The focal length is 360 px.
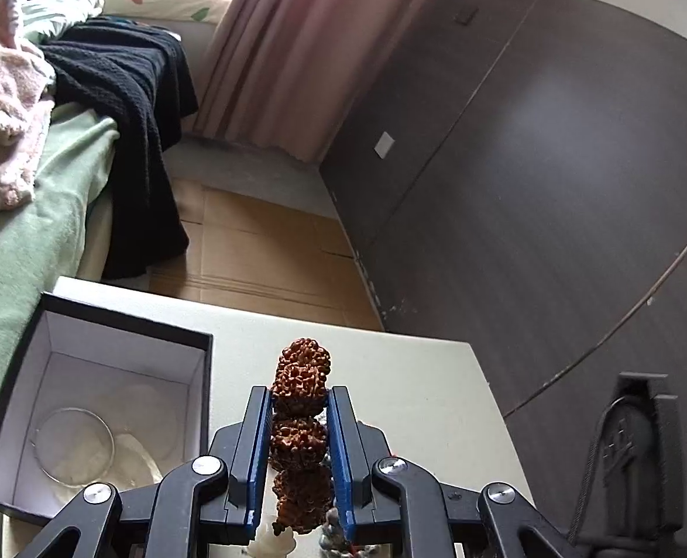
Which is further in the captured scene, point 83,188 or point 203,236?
point 203,236

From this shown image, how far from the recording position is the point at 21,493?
10.2cm

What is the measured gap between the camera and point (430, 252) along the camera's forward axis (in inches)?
39.80

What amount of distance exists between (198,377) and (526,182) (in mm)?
833

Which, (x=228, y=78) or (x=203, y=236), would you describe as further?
(x=228, y=78)

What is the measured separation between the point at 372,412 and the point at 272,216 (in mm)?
1073

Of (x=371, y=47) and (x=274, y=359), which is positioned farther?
(x=371, y=47)

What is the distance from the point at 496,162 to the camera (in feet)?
2.786

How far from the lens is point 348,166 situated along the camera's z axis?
4.952 feet

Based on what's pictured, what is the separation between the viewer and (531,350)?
0.683m

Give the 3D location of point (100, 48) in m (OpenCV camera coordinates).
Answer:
(-0.552, -0.576, 0.586)

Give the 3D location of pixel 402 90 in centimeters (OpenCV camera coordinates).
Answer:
(24.7, -72.5, 124.2)

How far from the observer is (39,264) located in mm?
221

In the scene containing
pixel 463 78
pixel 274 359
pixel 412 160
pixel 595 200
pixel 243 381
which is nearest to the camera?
pixel 243 381

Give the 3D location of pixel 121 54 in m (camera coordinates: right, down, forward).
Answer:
(-0.489, -0.541, 0.598)

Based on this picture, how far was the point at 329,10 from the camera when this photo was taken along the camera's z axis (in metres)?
1.143

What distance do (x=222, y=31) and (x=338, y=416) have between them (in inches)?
56.88

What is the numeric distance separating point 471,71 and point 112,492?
4.029 feet

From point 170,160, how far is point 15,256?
1.160 metres

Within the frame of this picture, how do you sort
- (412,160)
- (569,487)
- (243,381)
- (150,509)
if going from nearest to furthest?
(150,509) → (243,381) → (569,487) → (412,160)

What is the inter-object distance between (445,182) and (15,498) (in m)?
1.089

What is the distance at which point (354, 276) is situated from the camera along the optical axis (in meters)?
1.250

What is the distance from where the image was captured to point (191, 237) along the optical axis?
98.1cm
